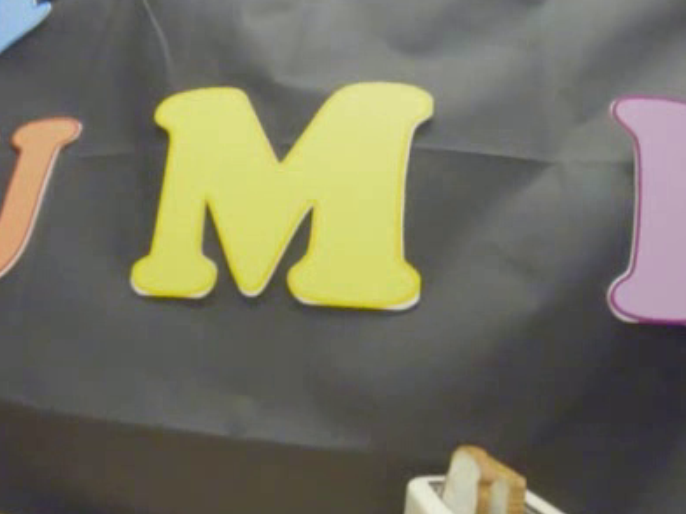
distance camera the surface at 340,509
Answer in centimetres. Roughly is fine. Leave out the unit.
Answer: 59
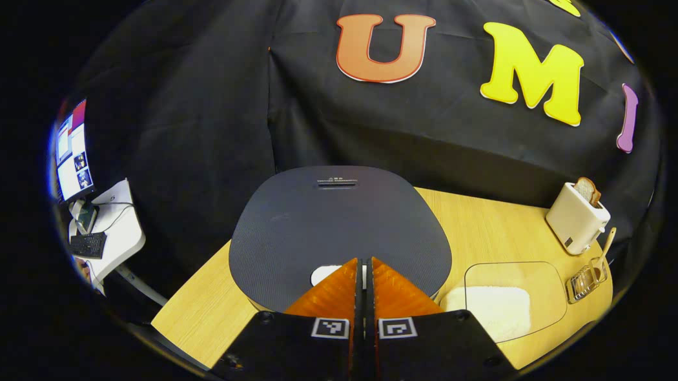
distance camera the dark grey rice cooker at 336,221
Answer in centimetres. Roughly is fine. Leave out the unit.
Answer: 19
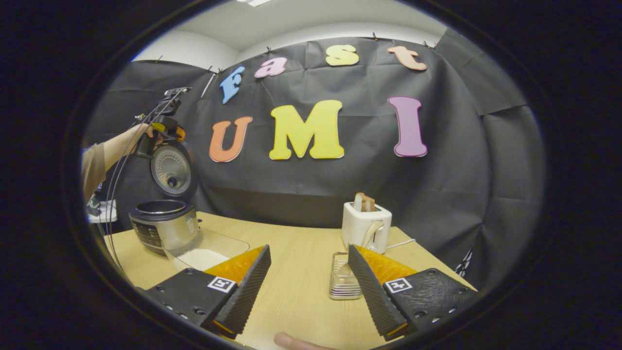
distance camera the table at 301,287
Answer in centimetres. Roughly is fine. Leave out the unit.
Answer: 30
